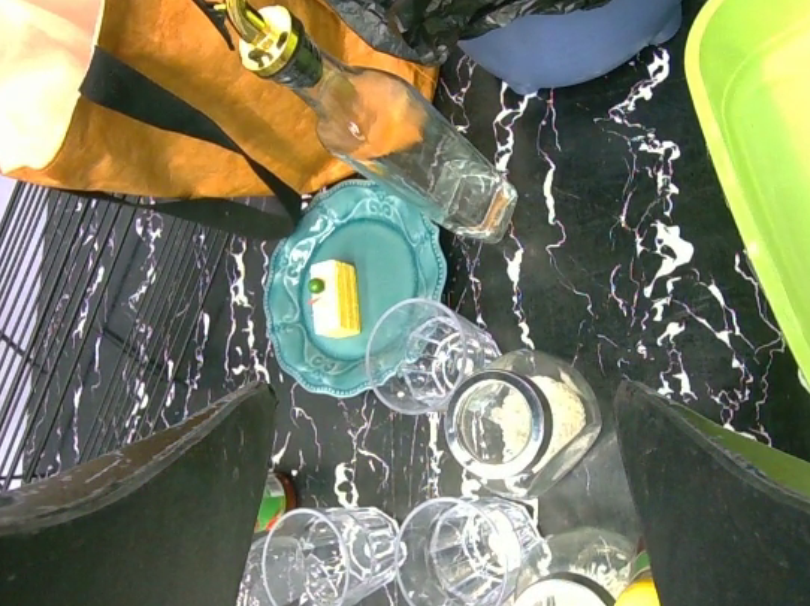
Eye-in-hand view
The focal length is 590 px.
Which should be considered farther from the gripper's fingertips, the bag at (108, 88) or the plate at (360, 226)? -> plate
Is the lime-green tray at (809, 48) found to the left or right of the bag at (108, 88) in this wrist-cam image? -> right
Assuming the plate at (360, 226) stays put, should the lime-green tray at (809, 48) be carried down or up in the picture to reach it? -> down
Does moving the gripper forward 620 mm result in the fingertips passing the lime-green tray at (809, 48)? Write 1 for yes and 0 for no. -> 1
